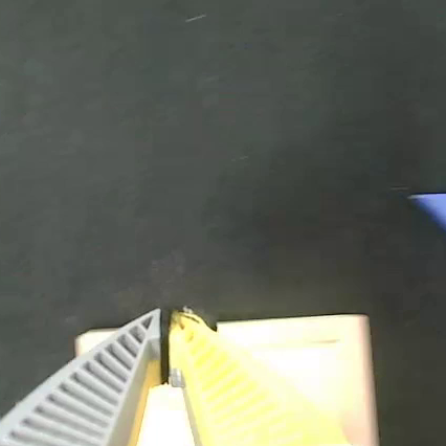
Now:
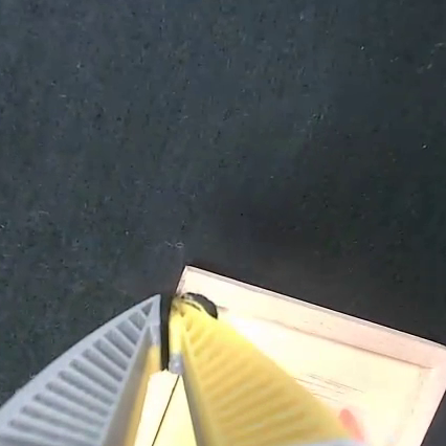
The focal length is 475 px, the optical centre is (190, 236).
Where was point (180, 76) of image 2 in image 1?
[13, 169]
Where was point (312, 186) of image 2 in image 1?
[159, 211]
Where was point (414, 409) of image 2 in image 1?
[343, 370]
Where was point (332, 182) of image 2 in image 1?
[175, 201]
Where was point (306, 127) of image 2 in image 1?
[132, 166]
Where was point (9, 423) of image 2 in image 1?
on the gripper
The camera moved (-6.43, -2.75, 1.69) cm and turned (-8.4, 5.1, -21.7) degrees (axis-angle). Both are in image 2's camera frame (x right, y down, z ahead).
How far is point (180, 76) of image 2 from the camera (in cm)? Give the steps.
In image 1: (13, 169)
Lens distortion: small
Corrected for the turn = (13, 169) rotated by (8.4, -5.1, 21.7) degrees = (10, 19)
Disparity in x = 10 - 180 = -170 px
Pixels from centre = 10 - 190 = -180 px
Depth = (focal length * move right - pixels from centre * move ahead) / disparity = (475 * (-6.43) - (-180) * 1.69) / (-170) = (-3054.25 - (-304.2)) / (-170) = -2750.05 / (-170) = 16.2 cm
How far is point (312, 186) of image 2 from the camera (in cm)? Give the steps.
In image 1: (159, 211)
Lens distortion: small
Corrected for the turn = (159, 211) rotated by (8.4, -5.1, 21.7) degrees = (141, 123)
Disparity in x = 141 - 312 = -171 px
Pixels from centre = 141 - 190 = -49 px
Depth = (focal length * move right - pixels from centre * move ahead) / disparity = (475 * (-6.43) - (-49) * 1.69) / (-171) = (-3054.25 - (-82.81)) / (-171) = -2971.44 / (-171) = 17.4 cm
